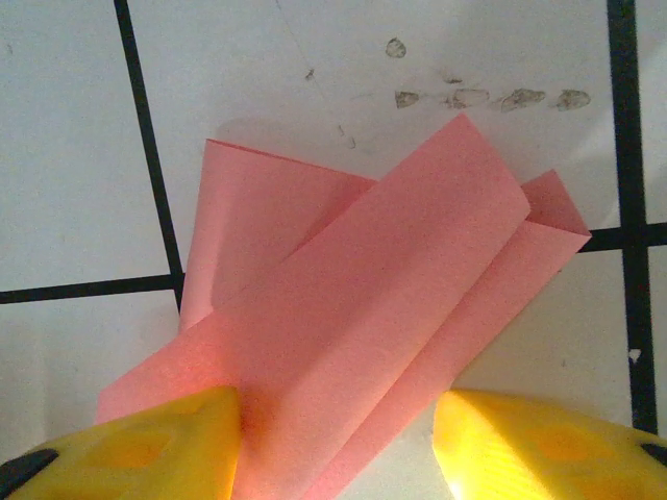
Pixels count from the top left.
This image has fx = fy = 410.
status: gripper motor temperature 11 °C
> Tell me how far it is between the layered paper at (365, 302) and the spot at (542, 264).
33 millimetres
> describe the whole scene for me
folded pink paper lies on a white surface crossed by black lines. two yellow gripper fingers reach in from the bottom corners, and there are some dark smudges on the surface near the top.
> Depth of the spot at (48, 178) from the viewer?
113 millimetres
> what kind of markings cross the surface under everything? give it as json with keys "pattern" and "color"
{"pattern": "grid lines", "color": "black"}
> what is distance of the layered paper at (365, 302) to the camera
79 millimetres
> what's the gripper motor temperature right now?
the gripper motor is at 11 °c.
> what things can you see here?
there's some folded pink paper, two yellow gripper fingers, and a white surface with black lines and a few smudges.
